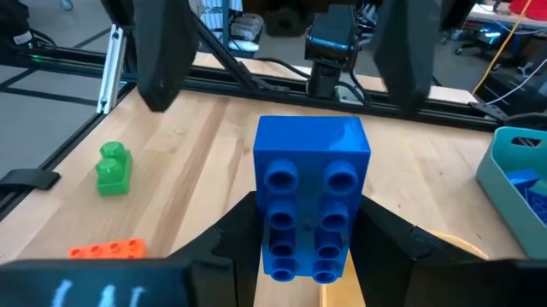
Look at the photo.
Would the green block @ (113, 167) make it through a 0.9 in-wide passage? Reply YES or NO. NO.
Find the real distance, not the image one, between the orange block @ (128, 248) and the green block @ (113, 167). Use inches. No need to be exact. About 4 in.
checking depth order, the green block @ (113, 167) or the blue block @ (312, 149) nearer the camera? The blue block.
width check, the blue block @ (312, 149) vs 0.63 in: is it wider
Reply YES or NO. YES.
